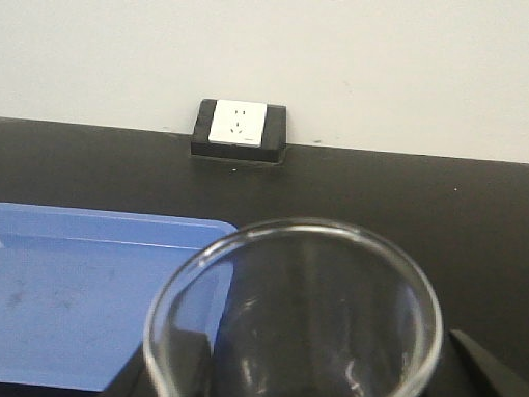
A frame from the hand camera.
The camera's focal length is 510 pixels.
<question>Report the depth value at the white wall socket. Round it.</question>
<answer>86 cm.</answer>
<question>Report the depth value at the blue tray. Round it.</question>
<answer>55 cm.</answer>
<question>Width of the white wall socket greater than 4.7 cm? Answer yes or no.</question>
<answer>Yes.</answer>
